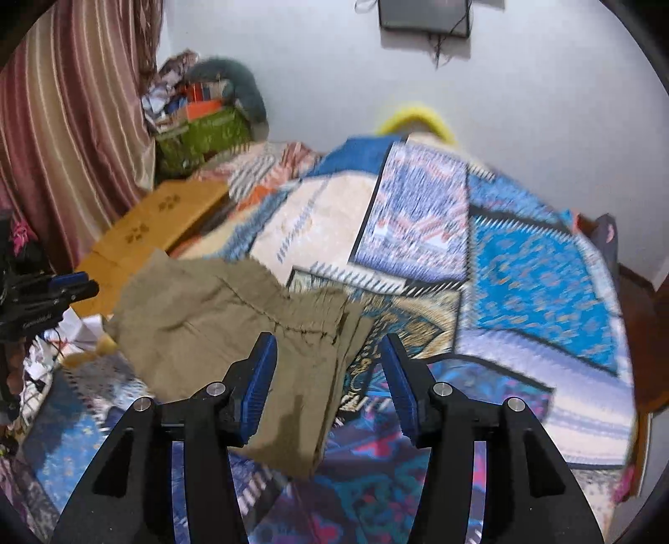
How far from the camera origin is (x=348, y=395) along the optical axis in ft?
0.647

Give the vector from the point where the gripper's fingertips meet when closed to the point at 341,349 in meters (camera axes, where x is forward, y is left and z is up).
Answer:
(0.087, -0.012, -0.025)

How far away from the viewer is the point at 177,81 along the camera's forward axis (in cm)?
102.9

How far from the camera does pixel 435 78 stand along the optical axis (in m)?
0.860

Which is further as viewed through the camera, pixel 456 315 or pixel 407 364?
pixel 456 315

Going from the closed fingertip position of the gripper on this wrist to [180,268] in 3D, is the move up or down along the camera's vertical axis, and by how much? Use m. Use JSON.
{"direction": "up", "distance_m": 0.048}

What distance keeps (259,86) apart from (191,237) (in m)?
1.232

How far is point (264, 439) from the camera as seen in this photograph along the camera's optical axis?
0.162 m

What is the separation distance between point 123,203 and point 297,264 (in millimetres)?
1407

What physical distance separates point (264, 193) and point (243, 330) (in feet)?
1.959

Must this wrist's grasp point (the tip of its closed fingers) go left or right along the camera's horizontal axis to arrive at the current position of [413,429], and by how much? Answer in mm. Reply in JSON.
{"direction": "right", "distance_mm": 25}

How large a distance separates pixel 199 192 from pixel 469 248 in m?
0.681

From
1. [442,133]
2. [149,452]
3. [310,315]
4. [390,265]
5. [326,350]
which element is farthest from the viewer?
[442,133]

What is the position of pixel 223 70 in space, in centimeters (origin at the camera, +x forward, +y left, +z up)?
(100.4, 58.2, 116.4)

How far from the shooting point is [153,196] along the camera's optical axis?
672 mm

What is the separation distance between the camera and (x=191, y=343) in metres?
0.222

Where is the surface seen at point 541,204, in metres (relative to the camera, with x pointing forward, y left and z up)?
(0.381, -0.446, 0.152)

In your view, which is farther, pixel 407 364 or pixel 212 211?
pixel 212 211

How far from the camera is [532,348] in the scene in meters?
0.184

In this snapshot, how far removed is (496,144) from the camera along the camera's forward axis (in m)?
0.950

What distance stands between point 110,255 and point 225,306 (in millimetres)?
520

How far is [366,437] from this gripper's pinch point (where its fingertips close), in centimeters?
9.4

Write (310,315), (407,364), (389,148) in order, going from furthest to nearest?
(389,148) > (310,315) > (407,364)

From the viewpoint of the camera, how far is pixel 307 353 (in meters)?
0.212

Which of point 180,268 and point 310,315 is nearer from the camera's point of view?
point 310,315

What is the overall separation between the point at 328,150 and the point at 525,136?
3.651ft

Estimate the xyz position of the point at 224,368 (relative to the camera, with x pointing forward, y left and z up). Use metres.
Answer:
(0.204, 0.089, -0.079)
